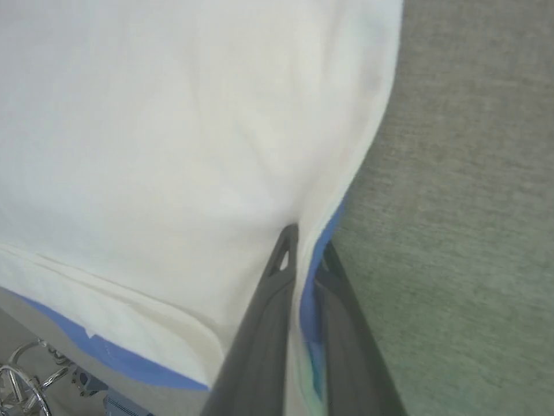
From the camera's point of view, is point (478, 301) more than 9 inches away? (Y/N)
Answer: N
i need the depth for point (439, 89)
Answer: 3.5 inches
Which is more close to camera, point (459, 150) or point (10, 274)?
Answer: point (459, 150)
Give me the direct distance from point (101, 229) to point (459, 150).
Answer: 7.0 inches
